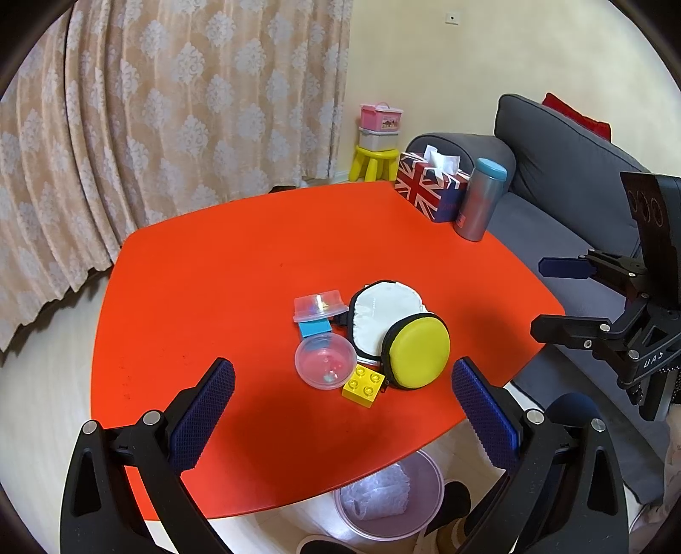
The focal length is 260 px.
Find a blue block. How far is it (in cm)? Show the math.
Pixel: (314, 329)
Edges: (300, 331), (330, 323)
Size in pixels = √((330 - 300)² + (331 - 323)²) = 31 px
True size ≈ 3.2 cm
Depth = focal length · true size / size in pixels = 260 · 3.2 / 31 = 26.8 cm
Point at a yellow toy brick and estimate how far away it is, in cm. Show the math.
Pixel: (363, 386)
Edges: (349, 379), (377, 393)
Size in pixels = √((377 - 349)² + (393 - 379)²) = 31 px
True size ≈ 3.0 cm
Depth = focal length · true size / size in pixels = 260 · 3.0 / 31 = 25.2 cm
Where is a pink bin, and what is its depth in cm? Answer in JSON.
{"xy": [389, 497], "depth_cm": 45.9}
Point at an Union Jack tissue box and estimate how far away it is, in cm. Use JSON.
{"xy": [427, 188], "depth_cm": 48.5}
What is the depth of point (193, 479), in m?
0.16
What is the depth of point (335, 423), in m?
0.22
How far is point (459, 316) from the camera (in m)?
0.33
